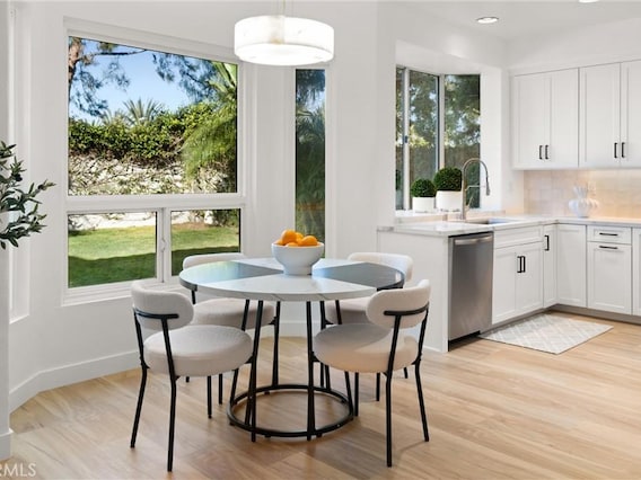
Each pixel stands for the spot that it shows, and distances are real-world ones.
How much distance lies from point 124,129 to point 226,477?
8.41ft

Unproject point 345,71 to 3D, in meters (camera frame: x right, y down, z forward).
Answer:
(0.20, -1.34, 4.74)

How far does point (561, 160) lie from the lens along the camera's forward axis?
5908 millimetres

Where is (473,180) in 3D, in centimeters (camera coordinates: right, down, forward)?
(165, -64, 644)

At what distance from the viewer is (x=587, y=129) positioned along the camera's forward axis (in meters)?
5.70

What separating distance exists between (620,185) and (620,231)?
29.8 inches

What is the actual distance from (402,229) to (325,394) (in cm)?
165

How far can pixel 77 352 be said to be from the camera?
12.5ft

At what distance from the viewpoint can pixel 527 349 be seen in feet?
14.9

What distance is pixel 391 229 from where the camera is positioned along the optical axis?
4777 mm

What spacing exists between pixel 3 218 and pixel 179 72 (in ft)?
6.60

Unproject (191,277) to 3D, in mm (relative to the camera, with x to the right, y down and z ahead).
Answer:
(-644, 189, 2993)

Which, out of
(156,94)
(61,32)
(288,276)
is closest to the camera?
(288,276)

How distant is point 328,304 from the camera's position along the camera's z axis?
353 centimetres

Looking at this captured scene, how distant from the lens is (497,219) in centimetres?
576

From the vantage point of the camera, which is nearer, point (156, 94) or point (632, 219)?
point (156, 94)

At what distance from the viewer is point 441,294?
4.47 meters

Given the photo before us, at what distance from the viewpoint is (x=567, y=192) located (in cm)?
622

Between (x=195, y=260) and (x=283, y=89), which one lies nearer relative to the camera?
(x=195, y=260)

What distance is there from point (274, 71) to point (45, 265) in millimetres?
2273

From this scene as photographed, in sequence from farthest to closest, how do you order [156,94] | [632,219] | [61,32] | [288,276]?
[632,219] > [156,94] > [61,32] > [288,276]

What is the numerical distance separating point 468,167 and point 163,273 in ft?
11.8

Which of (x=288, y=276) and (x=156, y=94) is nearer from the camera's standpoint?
(x=288, y=276)
